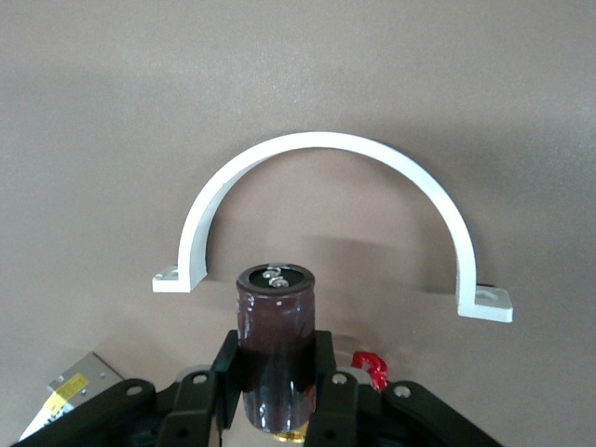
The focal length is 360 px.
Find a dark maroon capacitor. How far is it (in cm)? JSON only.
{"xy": [274, 307], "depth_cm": 12.7}
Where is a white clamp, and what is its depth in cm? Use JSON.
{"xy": [325, 140], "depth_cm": 17.6}
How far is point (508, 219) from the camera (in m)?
0.187
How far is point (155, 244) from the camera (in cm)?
23.6
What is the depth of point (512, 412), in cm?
21.6
